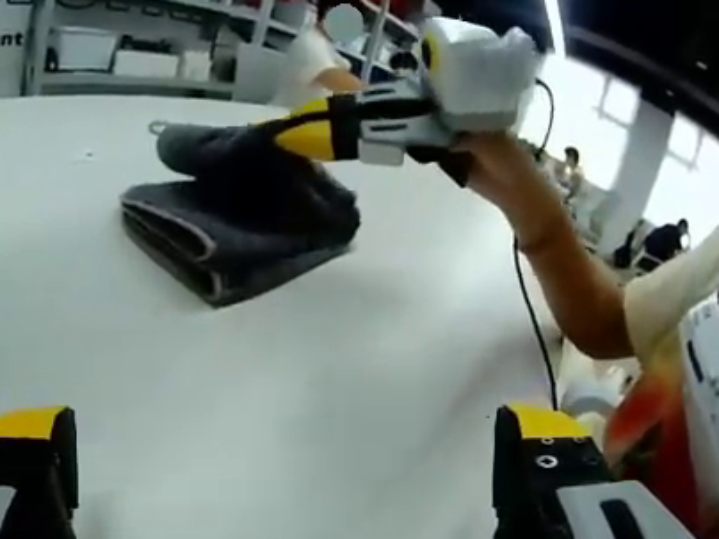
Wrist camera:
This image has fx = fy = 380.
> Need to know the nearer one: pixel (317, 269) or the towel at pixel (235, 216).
the towel at pixel (235, 216)
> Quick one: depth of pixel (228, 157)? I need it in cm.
approx. 29 cm
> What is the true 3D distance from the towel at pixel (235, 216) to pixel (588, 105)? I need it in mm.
approx. 6122 mm
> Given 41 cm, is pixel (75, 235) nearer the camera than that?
yes
